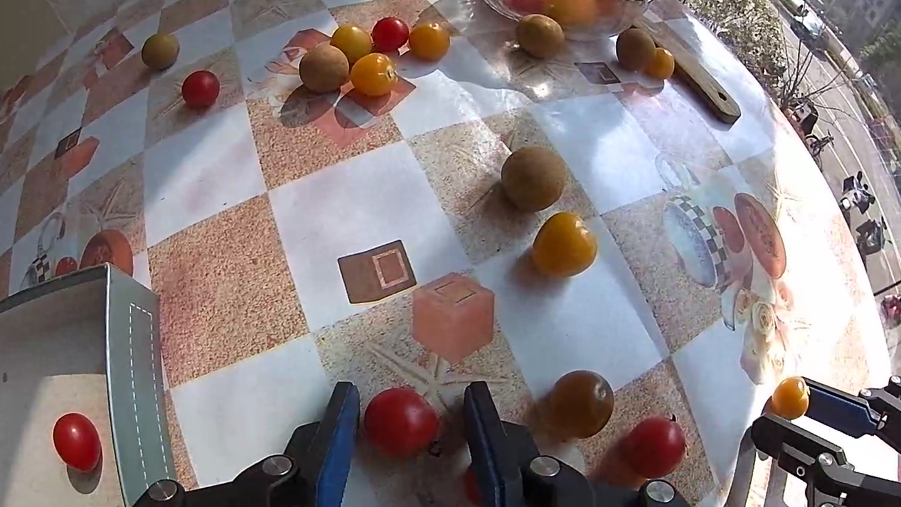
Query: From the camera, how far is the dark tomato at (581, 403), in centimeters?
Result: Approximately 11.0 cm
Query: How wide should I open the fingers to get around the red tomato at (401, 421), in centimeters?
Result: Approximately 2.3 cm
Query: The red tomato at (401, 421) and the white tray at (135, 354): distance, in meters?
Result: Approximately 0.099 m
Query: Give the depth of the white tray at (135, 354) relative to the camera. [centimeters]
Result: Approximately 11.4 cm
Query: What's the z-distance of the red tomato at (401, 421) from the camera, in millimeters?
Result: Approximately 110 mm
